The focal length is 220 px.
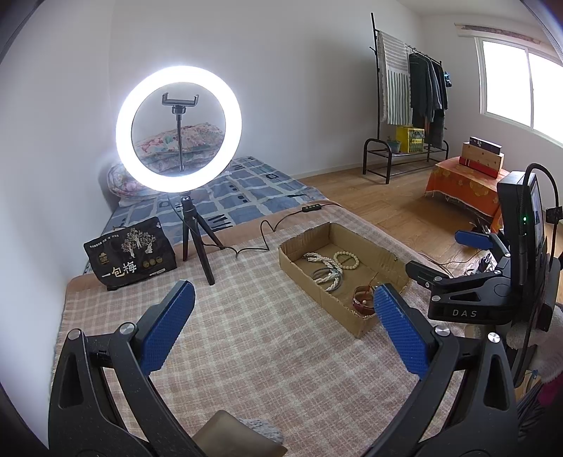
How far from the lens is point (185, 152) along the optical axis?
3.415ft

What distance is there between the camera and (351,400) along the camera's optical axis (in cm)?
22.5

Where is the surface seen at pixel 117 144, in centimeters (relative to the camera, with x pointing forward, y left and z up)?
(29.8, 30.5, 14.4)

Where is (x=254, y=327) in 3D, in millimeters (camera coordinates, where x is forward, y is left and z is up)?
(366, 50, -195)

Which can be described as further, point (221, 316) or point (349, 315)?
point (221, 316)

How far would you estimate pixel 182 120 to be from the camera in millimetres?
1352

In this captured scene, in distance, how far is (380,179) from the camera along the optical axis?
6.348ft

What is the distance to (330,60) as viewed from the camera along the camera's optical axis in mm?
1592

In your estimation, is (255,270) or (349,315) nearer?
(349,315)

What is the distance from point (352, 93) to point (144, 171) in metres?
2.154

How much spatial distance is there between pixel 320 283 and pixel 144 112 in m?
1.579

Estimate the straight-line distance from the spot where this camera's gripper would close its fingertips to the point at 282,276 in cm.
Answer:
36.4

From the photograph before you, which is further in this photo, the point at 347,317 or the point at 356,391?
the point at 347,317

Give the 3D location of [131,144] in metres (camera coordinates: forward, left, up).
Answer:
(0.320, 0.286, 0.147)

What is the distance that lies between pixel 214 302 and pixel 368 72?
250.0 cm

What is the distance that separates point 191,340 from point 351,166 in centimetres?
228.9

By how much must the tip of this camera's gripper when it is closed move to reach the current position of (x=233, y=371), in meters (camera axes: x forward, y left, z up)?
(0.153, 0.078, -0.208)

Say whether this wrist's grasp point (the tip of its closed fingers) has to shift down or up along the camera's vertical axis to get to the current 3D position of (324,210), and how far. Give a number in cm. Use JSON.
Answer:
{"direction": "up", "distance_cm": 7.3}

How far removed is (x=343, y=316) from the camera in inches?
13.17

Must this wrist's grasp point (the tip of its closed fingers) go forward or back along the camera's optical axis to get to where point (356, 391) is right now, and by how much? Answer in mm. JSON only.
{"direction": "forward", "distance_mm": 106}

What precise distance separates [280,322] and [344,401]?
0.188 metres

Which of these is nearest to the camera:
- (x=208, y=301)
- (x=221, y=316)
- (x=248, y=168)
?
(x=221, y=316)

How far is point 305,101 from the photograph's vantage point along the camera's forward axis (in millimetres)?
1706

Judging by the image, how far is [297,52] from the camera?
144.7 centimetres

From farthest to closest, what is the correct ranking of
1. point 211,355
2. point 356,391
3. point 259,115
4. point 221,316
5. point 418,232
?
1. point 259,115
2. point 418,232
3. point 221,316
4. point 211,355
5. point 356,391

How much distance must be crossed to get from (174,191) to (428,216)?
153.0 centimetres

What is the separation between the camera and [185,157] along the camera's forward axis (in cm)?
105.8
